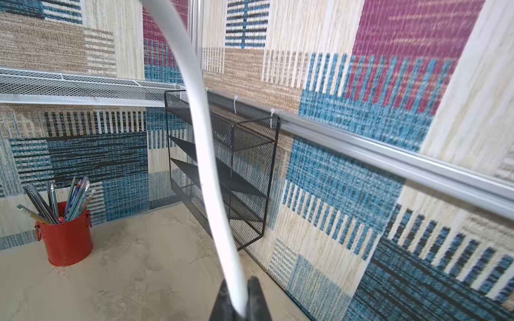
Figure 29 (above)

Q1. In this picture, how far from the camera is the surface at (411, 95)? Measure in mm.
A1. about 327 mm

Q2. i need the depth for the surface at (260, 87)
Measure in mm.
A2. about 532 mm

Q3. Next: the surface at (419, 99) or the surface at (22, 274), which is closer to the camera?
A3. the surface at (419, 99)

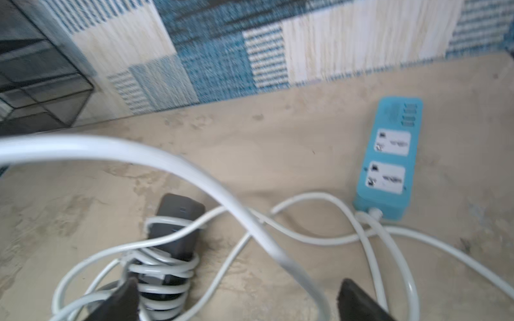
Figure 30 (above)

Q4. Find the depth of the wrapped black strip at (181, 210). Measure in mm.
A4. about 256 mm

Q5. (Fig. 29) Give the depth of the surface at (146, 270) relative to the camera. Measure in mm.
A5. about 507 mm

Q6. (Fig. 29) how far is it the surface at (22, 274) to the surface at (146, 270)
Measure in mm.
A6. about 267 mm

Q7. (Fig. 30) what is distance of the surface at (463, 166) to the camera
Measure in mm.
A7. about 271 mm

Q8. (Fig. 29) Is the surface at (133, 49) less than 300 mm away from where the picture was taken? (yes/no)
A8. no

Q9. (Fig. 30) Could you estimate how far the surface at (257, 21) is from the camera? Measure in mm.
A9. about 383 mm

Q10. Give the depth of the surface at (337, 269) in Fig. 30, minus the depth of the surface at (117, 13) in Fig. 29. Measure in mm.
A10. -310 mm

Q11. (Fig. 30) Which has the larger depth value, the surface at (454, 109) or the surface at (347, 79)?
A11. the surface at (347, 79)

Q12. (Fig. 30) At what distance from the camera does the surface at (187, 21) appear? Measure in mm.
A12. about 395 mm

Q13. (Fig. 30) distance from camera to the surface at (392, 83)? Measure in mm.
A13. about 384 mm

